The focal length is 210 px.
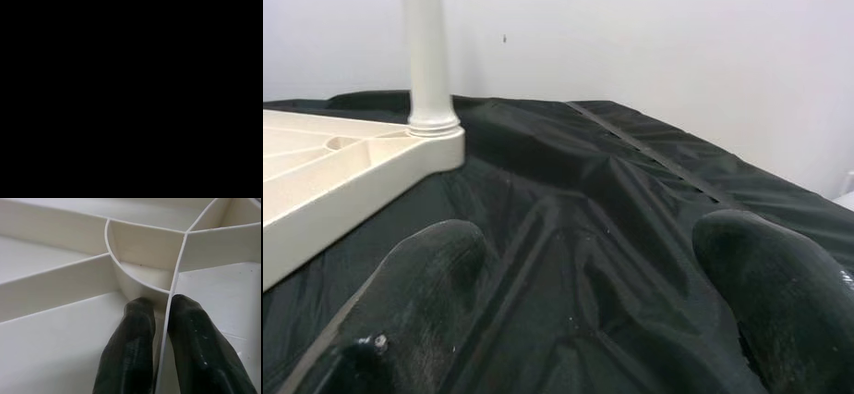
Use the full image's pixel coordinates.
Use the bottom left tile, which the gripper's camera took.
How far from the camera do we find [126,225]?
105 millimetres

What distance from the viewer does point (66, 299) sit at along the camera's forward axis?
0.121 m

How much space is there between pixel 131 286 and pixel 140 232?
0.092 ft

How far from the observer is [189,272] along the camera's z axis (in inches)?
4.64

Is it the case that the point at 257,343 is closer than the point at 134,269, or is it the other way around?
the point at 257,343

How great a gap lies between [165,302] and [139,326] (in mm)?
24

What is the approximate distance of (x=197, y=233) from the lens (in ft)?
0.312

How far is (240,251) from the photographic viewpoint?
10.7 cm

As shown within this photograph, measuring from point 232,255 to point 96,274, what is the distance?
0.074 meters

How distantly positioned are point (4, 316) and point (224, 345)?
0.120 meters

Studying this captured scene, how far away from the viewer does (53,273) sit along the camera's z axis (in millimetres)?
106

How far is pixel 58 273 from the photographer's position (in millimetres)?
106

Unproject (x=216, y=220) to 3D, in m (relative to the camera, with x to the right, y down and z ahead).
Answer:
(0.051, -0.045, 0.118)

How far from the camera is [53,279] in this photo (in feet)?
0.353

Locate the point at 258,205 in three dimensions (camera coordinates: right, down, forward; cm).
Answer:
(6.4, -4.6, 9.9)

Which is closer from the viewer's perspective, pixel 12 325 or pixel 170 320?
pixel 170 320

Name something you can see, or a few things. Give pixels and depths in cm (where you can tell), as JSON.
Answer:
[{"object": "thin white rib", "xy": [174, 275]}, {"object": "curved socket wall", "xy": [136, 250], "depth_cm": 11.6}]

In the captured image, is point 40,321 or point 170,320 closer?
point 170,320
